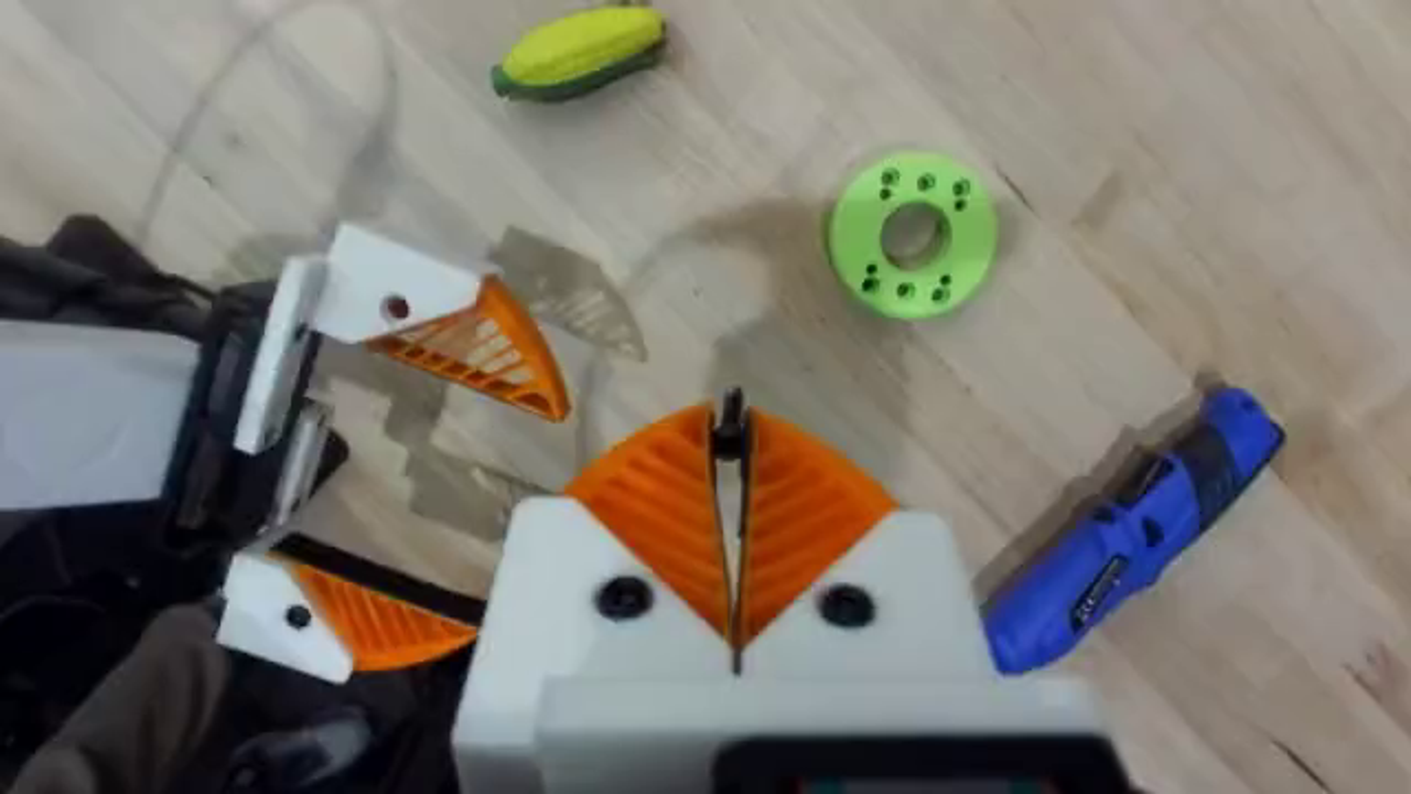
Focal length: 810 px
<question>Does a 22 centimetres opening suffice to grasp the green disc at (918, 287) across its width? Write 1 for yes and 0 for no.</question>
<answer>1</answer>
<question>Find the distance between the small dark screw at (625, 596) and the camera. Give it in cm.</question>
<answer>14.4</answer>
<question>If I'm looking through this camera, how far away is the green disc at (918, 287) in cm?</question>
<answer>43.3</answer>
